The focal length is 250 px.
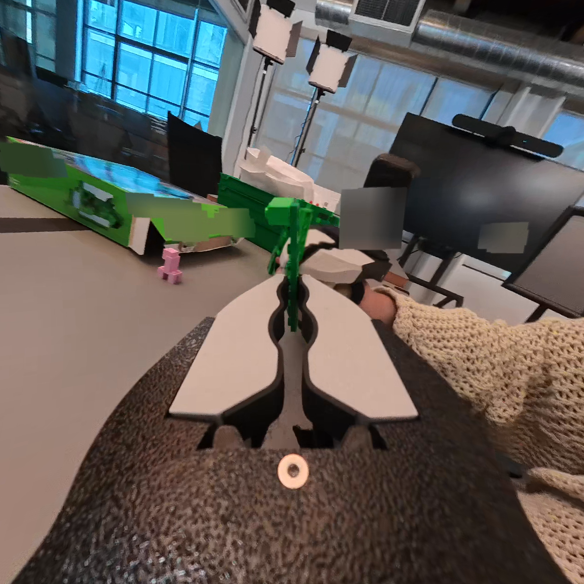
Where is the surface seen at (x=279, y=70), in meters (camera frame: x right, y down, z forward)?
(-0.182, -3.258, 3.793)

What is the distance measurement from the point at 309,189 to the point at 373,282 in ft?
0.96

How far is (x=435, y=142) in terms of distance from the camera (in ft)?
7.84

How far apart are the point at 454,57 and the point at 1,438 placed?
13.474 feet

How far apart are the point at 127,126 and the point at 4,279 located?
13.250ft

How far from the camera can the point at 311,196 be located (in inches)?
21.99

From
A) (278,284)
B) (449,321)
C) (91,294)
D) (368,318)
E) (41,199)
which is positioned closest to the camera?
(368,318)

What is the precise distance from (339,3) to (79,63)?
3.94 meters

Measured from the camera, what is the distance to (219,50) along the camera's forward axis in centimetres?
377.1

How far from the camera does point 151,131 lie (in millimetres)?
3299

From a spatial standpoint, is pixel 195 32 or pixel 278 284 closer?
pixel 278 284

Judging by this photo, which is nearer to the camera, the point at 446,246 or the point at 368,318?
the point at 368,318

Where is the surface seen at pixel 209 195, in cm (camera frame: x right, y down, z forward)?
(-29.0, -33.8, 90.1)

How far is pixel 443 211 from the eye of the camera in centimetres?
252.0

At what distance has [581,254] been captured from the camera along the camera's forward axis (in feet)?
2.53

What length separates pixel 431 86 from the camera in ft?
11.11

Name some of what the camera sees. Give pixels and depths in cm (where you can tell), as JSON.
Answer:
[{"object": "green bin", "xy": [246, 202]}, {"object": "upright green lego assembly", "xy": [295, 254], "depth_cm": 11.8}, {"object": "green box", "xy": [86, 202], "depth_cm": 36.4}]

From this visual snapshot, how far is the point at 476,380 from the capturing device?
291 mm
